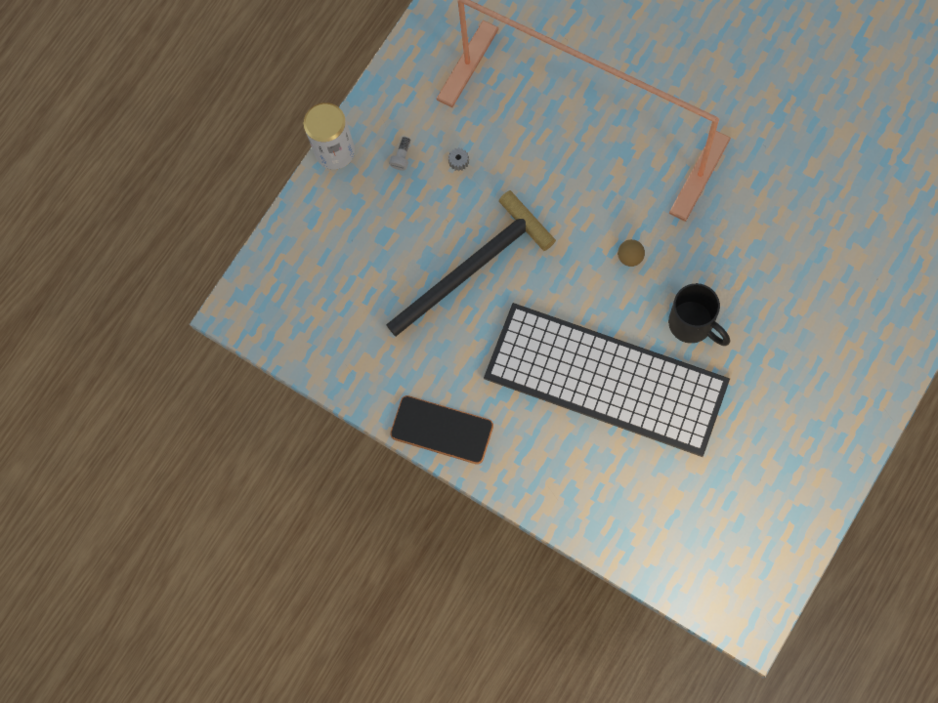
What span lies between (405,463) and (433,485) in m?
0.078

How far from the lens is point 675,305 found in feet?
7.215

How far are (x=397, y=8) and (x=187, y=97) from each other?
527mm

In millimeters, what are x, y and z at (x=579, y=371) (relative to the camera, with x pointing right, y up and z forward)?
(172, -31, 2194)

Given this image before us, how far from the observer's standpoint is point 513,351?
220.8 centimetres

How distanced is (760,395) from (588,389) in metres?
0.266

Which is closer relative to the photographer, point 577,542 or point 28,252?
point 577,542

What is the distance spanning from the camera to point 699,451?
215.6 centimetres

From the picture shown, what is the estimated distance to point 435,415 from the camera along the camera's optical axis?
219.6 centimetres

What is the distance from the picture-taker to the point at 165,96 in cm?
326.1

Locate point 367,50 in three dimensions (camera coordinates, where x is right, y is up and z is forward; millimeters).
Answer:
(-233, 695, 3265)

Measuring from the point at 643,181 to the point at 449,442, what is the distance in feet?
1.737

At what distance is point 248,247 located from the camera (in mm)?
2292

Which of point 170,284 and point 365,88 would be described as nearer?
point 365,88

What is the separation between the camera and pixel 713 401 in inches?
85.58

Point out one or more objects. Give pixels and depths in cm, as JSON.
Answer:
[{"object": "hammer", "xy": [477, 261], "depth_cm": 224.0}, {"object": "keyboard", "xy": [607, 379], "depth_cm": 218.8}]

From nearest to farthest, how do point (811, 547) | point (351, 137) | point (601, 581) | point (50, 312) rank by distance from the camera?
point (811, 547), point (351, 137), point (601, 581), point (50, 312)

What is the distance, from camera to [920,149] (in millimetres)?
2277
